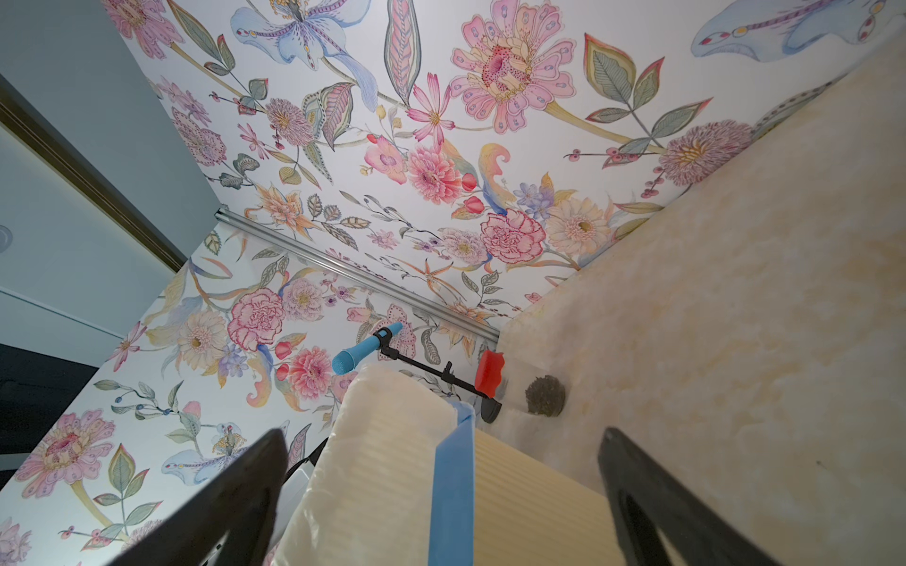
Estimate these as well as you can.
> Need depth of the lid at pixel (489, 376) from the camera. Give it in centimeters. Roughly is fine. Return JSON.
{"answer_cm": 52}
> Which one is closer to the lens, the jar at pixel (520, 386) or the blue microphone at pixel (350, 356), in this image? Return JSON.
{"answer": "jar"}
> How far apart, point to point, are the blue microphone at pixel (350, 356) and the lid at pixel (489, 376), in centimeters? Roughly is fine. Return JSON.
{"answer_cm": 34}
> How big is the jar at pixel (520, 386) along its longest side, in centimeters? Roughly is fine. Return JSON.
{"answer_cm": 15}
